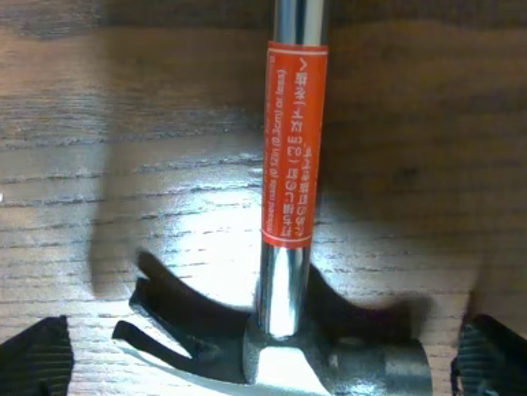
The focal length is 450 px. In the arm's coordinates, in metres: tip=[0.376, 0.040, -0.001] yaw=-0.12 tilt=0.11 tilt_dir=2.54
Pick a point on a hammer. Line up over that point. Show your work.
Hammer: pixel (285, 359)
Spot straight below the gripper: (240, 355)
Gap right in the image ~ 0.010 m
Gap up in the image ~ 0.002 m
Image right, in the arm's axes = (cos(yaw), sin(yaw)) = (cos(-0.12), sin(-0.12)) = (0.993, -0.120)
Image up, in the arm's axes = (-sin(yaw), cos(yaw)) = (0.120, 0.993)
Move = gap right * image right + gap up * image up = 0.010 * (0.993, -0.120) + 0.002 * (0.120, 0.993) = (0.010, 0.001) m
Goal = tip + move = (0.376, 0.040) + (0.010, 0.001) = (0.386, 0.041) m
Length of the move = sqrt(0.010**2 + 0.001**2) = 0.010 m
Already lined up (within 0.02 m)? 0.010 < 0.02, so yes
